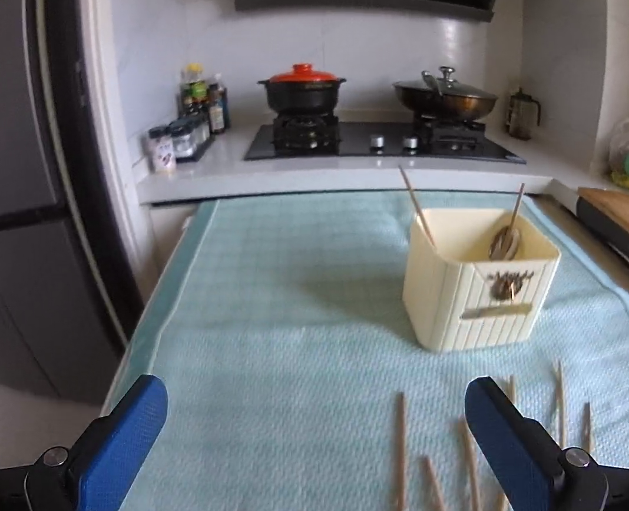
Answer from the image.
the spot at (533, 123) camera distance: 44 in
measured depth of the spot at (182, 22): 40 in
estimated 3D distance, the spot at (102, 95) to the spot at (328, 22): 33 in
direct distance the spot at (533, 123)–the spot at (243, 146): 41 in
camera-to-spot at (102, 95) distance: 24 in
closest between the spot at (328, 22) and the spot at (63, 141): the spot at (63, 141)
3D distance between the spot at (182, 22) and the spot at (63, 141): 27 in
